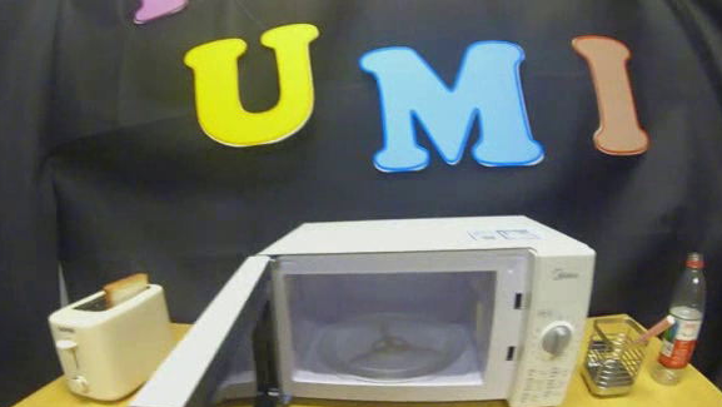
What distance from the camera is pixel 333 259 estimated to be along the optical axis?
43.5 cm

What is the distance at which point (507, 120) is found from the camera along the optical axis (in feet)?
2.586

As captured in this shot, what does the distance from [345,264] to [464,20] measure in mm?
679

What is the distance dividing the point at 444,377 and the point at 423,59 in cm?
67.1

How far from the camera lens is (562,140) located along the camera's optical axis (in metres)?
0.773

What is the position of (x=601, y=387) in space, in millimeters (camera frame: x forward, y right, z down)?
(457, 365, 269)

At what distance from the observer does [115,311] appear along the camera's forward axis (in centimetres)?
49.8

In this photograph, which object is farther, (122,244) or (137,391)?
(122,244)

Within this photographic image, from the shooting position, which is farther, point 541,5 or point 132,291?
point 541,5

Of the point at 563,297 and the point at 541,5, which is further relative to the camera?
the point at 541,5

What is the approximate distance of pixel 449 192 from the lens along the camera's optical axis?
814 mm

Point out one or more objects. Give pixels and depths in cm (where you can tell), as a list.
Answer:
- cream toaster (105, 342): 46.6 cm
- small wire basket (613, 353)
- white microwave (446, 306)
- bottle (680, 321)

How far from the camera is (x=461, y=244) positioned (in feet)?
1.523

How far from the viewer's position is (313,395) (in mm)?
469

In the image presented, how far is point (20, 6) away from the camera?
673 mm

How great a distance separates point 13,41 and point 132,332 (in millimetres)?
889

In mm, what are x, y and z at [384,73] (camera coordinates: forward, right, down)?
(810, 60, -307)

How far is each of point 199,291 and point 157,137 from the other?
1.376 ft
